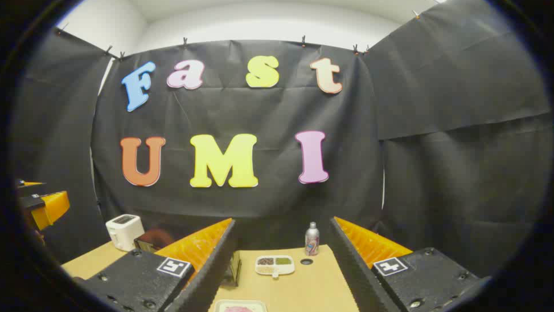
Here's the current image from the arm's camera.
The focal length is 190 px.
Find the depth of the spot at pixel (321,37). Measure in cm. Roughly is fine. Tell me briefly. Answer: The spot at pixel (321,37) sits 113 cm from the camera.
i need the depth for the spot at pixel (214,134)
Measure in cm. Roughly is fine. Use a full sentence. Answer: In camera coordinates, the spot at pixel (214,134) has a depth of 96 cm.
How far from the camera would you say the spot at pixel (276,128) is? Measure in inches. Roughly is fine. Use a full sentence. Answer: Measured from the camera, the spot at pixel (276,128) is 40 in away.
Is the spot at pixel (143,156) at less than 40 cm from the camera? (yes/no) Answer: No
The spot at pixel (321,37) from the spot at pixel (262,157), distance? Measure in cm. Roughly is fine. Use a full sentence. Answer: Measured point to point, the spot at pixel (321,37) and the spot at pixel (262,157) are 115 cm apart.
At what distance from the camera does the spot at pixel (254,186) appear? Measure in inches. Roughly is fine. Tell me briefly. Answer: The spot at pixel (254,186) sits 39 in from the camera.
